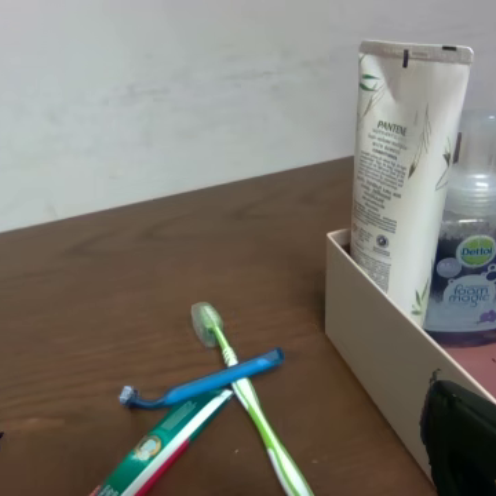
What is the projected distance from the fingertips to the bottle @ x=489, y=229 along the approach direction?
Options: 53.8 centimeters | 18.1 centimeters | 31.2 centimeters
18.1 centimeters
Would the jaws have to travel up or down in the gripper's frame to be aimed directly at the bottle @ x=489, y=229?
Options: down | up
down
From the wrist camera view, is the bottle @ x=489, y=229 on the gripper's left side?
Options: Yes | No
No
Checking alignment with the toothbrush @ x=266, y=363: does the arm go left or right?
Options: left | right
right
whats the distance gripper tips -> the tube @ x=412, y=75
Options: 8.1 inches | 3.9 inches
8.1 inches
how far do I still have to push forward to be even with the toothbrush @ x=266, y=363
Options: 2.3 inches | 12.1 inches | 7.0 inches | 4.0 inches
7.0 inches
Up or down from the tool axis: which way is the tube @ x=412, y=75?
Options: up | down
up
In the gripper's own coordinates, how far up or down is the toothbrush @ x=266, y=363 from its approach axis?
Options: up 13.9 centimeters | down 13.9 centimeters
down 13.9 centimeters
